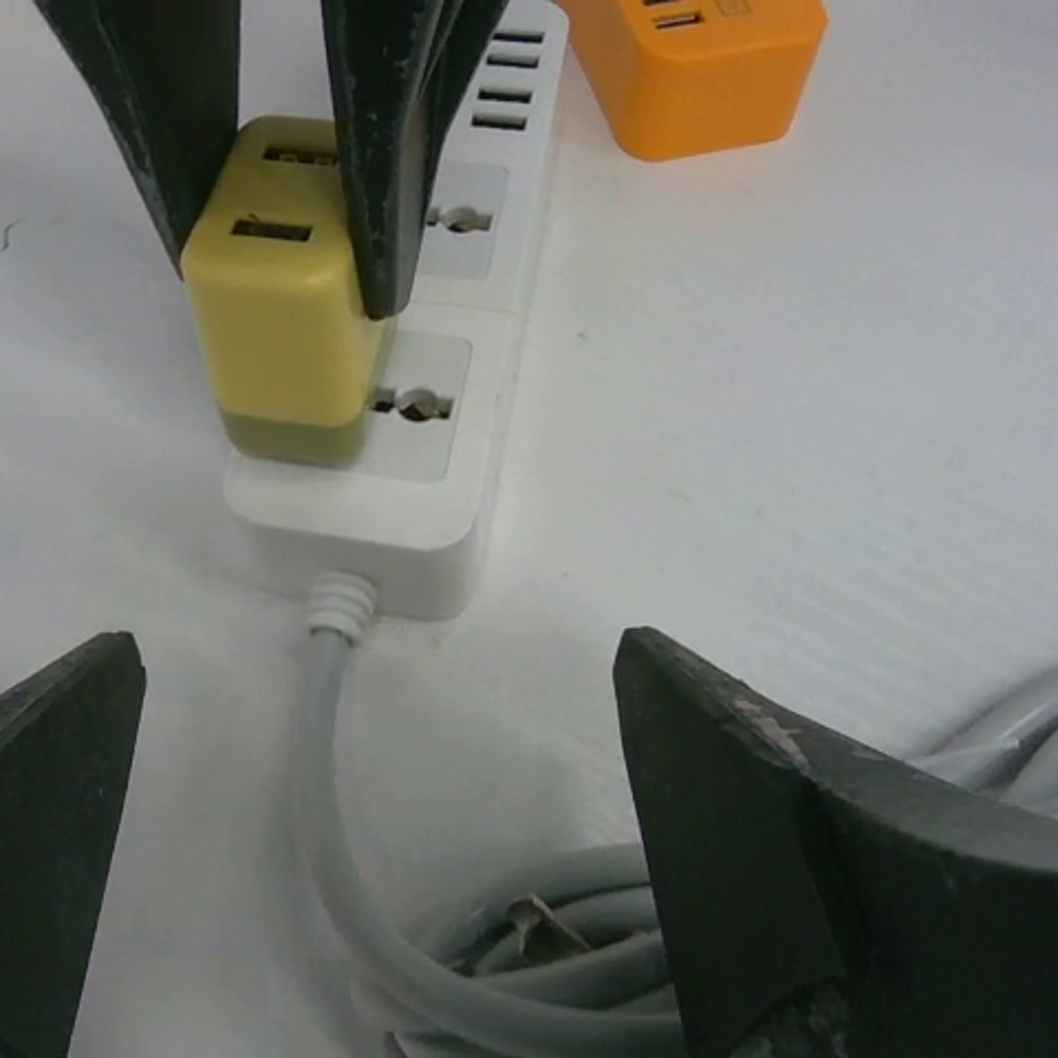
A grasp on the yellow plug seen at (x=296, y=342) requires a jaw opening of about 2.6 centimeters.
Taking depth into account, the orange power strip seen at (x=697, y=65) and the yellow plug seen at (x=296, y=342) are 14.8 centimeters apart.
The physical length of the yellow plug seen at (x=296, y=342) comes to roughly 5.7 centimeters.
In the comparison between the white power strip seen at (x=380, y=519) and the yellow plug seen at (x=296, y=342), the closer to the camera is the yellow plug.
